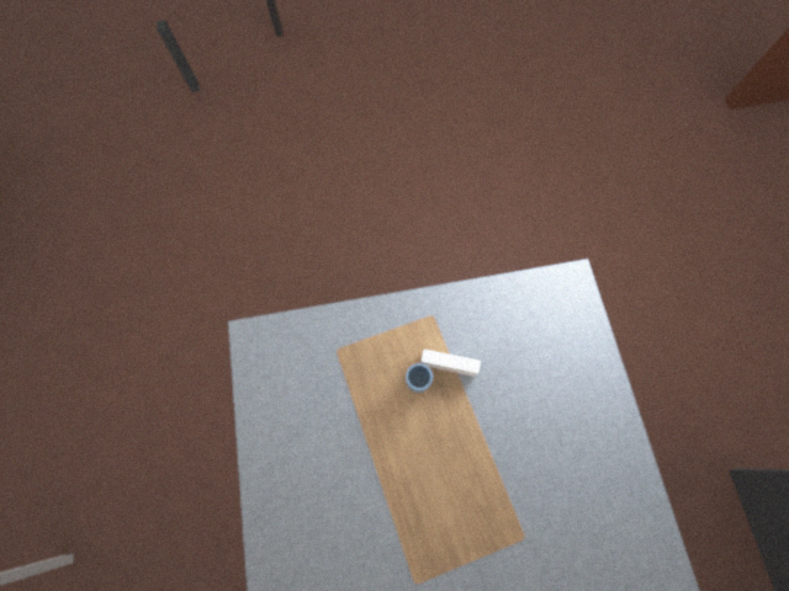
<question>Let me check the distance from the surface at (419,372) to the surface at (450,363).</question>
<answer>3.2 inches</answer>
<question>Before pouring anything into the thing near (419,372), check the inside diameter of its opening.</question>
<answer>2.0 inches</answer>
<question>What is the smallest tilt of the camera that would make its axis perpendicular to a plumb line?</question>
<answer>71 degrees</answer>
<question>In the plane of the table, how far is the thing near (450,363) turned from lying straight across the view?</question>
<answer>12 degrees</answer>
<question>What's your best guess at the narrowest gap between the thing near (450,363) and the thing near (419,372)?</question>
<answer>0.3 inches</answer>
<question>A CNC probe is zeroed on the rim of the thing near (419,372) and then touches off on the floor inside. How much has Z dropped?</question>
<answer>2.3 inches</answer>
